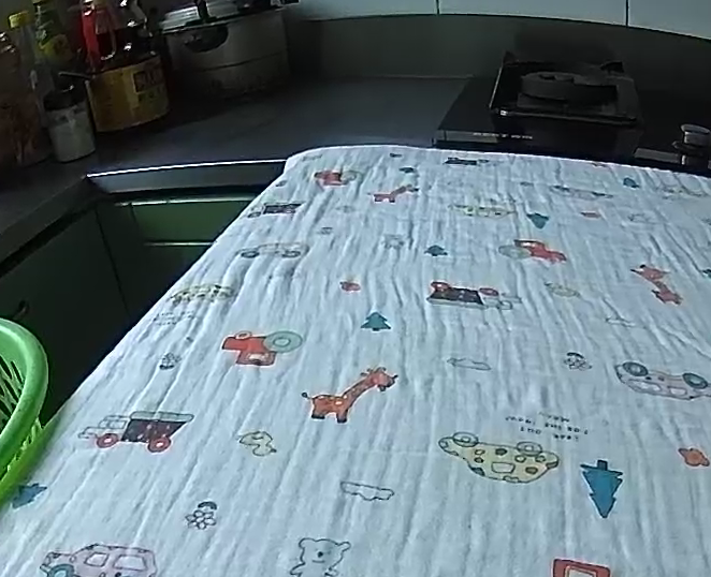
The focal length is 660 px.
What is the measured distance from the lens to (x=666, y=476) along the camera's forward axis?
0.254m

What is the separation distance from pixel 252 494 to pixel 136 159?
27.23 inches

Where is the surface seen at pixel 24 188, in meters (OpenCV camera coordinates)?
(-0.447, -0.162, 0.831)

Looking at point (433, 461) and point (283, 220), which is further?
point (283, 220)

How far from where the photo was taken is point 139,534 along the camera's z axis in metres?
0.249

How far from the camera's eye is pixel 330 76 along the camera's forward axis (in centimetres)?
120.7

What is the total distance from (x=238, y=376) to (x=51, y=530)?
0.418ft

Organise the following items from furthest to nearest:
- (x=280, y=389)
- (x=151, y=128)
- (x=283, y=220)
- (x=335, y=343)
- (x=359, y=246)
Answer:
1. (x=151, y=128)
2. (x=283, y=220)
3. (x=359, y=246)
4. (x=335, y=343)
5. (x=280, y=389)

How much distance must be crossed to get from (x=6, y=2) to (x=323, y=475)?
1071 mm

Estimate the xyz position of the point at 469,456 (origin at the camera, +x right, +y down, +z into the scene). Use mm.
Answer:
(50, 71, 276)

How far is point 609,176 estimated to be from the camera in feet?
1.981

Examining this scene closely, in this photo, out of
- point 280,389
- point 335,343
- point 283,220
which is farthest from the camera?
point 283,220

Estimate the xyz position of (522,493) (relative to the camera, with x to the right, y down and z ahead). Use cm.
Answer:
(6.9, 8.1, 25.3)

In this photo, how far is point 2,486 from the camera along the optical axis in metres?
0.277

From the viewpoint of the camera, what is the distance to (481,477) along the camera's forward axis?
0.865ft

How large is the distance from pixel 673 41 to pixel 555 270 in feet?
2.759

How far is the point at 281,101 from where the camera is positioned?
105.1 cm

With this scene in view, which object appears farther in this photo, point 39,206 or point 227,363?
point 39,206

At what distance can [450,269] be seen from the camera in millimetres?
432

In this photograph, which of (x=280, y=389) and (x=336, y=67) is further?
(x=336, y=67)

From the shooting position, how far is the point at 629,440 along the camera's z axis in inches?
10.88

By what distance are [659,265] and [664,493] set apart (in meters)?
0.226

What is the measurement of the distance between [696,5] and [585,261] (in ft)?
2.786
